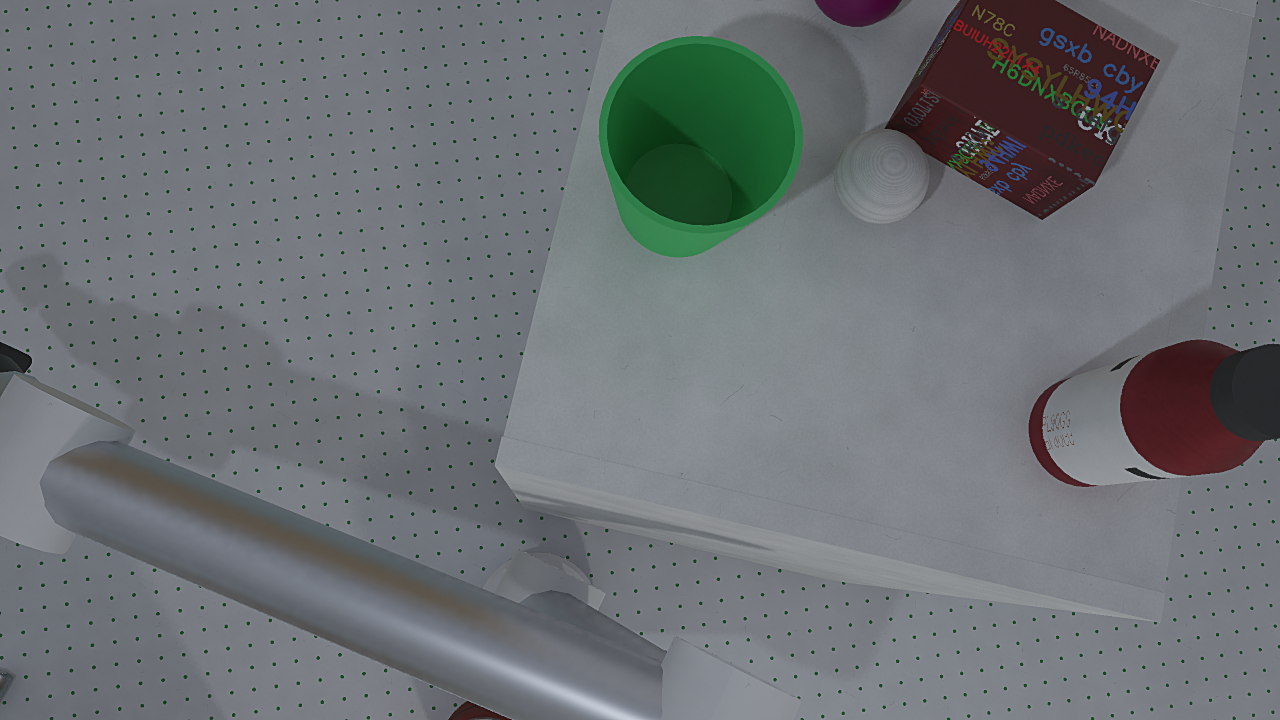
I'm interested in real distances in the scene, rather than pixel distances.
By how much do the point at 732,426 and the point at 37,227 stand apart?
0.841m

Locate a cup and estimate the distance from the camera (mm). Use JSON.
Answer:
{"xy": [697, 142], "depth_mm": 523}

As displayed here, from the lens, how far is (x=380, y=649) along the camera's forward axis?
2.283 feet

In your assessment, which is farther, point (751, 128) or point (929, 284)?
point (929, 284)

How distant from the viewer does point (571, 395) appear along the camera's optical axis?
511 mm

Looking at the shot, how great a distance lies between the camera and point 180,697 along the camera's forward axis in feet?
3.434

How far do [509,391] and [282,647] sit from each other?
0.299 metres

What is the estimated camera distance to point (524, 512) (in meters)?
1.092

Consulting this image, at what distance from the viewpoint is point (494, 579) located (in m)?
1.047

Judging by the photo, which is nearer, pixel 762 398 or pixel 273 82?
pixel 762 398

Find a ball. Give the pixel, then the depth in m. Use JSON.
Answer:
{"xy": [881, 176], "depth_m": 0.495}

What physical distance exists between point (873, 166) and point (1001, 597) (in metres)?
0.262

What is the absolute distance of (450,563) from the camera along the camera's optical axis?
42.54 inches

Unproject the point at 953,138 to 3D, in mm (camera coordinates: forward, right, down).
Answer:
(512, 132, -94)

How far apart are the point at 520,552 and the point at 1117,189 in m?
0.572

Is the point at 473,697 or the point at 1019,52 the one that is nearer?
the point at 1019,52

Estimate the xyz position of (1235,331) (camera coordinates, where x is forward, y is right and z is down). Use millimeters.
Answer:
(1168, 574, -27)

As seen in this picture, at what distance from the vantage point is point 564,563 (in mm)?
1054

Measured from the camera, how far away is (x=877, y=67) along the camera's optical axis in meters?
0.543
